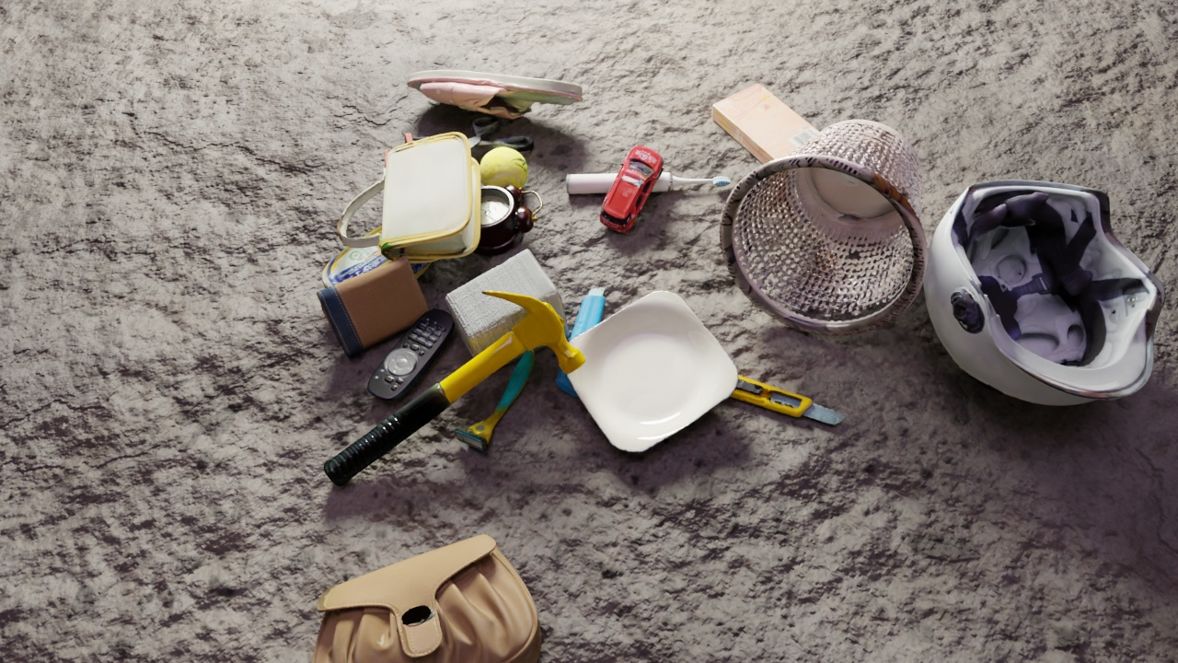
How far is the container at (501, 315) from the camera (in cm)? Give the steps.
Edges: (456, 325), (552, 280)
Actual span across the view ≈ 12.4 cm
Span in the image = √((552 − 456)² + (325 − 280)²) = 106 px
Focal length ≈ 840 px
Depth = focal length × actual span ÷ span in the image = 840 × 12.4 ÷ 106 = 98.3 cm
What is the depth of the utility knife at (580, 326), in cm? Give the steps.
Edges: (597, 287), (564, 392)
Actual span across the view ≈ 13.1 cm
Span in the image = √((597 − 564)² + (392 − 287)²) = 110 px
Depth = focal length × actual span ÷ span in the image = 840 × 13.1 ÷ 110 = 100.0 cm
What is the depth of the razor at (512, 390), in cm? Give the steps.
Edges: (534, 353), (459, 439)
Actual span across the view ≈ 12.9 cm
Span in the image = √((534 − 459)² + (439 − 353)²) = 114 px
Depth = focal length × actual span ÷ span in the image = 840 × 12.9 ÷ 114 = 95.1 cm
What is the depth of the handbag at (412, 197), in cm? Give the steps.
Edges: (337, 223), (480, 223)
Actual span across the view ≈ 17.9 cm
Span in the image = 480 − 337 = 143 px
Depth = focal length × actual span ÷ span in the image = 840 × 17.9 ÷ 143 = 105.1 cm
